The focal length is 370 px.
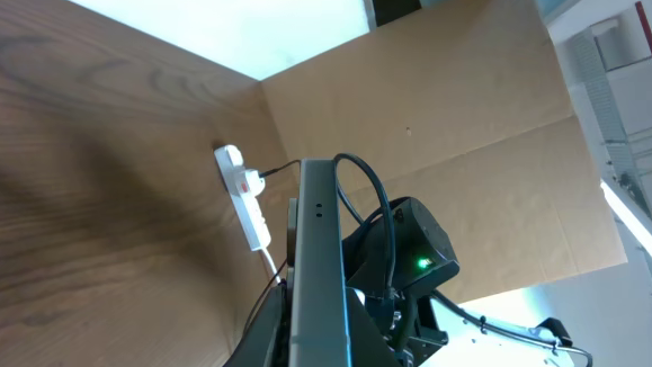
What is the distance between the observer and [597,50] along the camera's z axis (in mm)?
2875

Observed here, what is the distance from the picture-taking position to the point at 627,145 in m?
2.92

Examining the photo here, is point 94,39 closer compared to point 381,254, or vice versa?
point 381,254

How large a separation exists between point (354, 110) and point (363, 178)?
19.7 cm

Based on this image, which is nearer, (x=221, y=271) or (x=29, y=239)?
(x=29, y=239)

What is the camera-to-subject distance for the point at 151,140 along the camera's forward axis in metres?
0.52

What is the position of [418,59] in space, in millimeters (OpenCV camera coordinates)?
(252, -340, 992)

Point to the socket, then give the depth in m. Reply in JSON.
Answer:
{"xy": [244, 194], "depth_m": 0.686}

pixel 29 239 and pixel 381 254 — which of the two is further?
pixel 29 239

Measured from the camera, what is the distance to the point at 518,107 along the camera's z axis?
3.132 feet

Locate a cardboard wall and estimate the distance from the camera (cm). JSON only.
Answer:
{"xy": [446, 109], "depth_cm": 99.0}

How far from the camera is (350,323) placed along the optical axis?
0.242ft

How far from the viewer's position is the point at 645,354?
313.1 centimetres

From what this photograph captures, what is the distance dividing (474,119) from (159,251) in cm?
84.0

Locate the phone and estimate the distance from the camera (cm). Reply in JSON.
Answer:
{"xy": [320, 257], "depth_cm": 8.9}

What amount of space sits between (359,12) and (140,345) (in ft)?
2.58

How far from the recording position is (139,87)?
0.53 metres

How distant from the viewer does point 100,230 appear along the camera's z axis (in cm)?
38.8

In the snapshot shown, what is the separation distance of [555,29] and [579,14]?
0.730ft

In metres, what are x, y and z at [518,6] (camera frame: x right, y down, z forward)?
(0.495, -0.457, 0.926)
